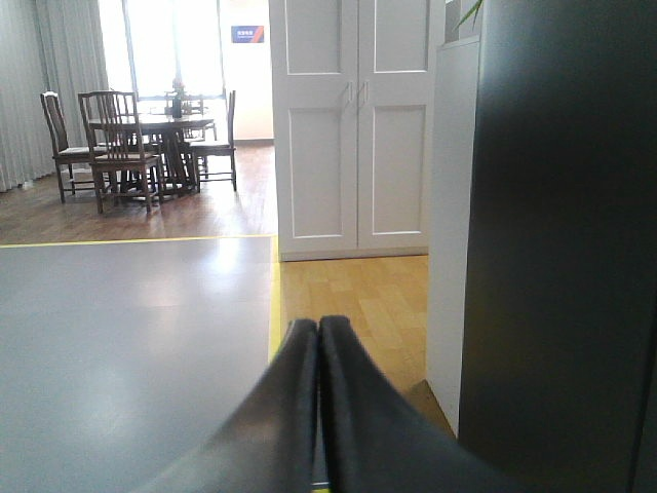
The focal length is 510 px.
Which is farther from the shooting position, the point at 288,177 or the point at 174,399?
the point at 288,177

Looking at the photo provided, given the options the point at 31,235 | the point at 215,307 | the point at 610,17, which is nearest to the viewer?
the point at 610,17

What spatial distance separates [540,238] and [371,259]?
6.289 ft

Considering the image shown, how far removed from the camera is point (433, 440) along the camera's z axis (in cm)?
7.0

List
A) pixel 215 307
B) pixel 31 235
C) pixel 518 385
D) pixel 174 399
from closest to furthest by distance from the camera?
pixel 518 385
pixel 174 399
pixel 215 307
pixel 31 235

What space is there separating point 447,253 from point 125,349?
4.600 feet

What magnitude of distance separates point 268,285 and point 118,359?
803 mm

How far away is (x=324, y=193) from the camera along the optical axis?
2647 millimetres

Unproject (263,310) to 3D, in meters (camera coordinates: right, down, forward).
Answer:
(-0.236, 0.386, 2.302)

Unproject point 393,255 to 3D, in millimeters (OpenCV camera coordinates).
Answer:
(426, 159, 2745)

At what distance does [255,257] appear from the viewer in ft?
9.81

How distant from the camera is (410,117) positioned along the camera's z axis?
2567 millimetres

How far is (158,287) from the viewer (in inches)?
104.17

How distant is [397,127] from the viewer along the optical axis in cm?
257.6

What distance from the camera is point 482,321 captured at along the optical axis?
107.0cm

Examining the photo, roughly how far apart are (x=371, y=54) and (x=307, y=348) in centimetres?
253.1

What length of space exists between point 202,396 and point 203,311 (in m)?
0.67

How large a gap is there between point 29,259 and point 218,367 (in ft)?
6.40

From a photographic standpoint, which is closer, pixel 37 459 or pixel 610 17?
pixel 610 17

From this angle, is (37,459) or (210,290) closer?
(37,459)

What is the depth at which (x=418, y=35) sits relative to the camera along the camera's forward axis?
246.4cm

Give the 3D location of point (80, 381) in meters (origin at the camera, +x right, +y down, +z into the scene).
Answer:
(-0.841, 0.558, 1.832)

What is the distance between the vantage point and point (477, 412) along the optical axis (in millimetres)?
1132
